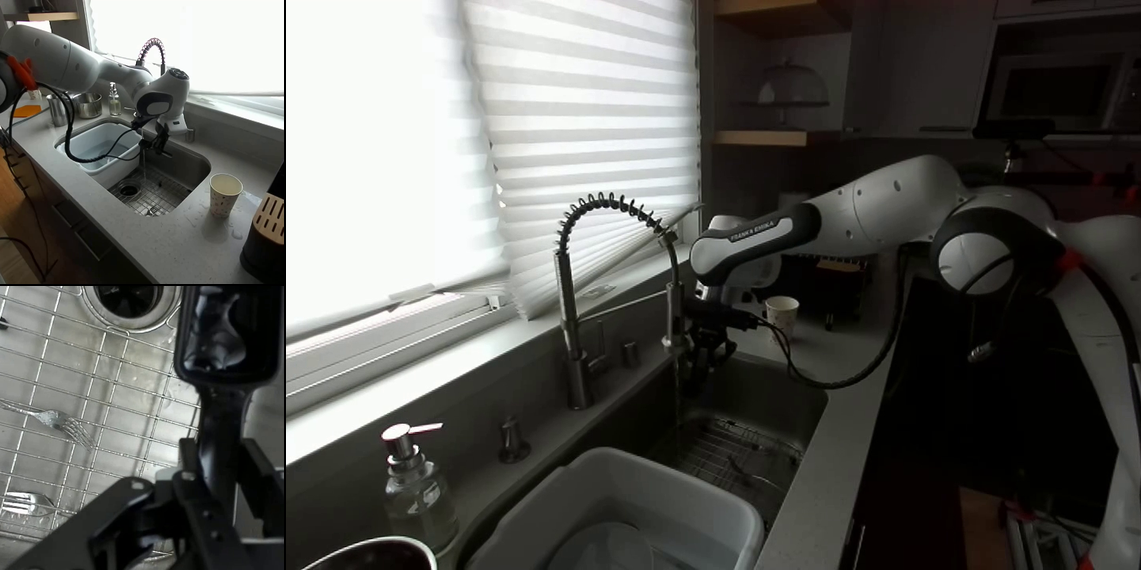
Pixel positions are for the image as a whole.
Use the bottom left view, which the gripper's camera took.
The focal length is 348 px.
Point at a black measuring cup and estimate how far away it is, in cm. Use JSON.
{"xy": [232, 324], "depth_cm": 15.1}
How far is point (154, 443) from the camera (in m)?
0.436
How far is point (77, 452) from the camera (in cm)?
42.1
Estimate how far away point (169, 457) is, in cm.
44.2
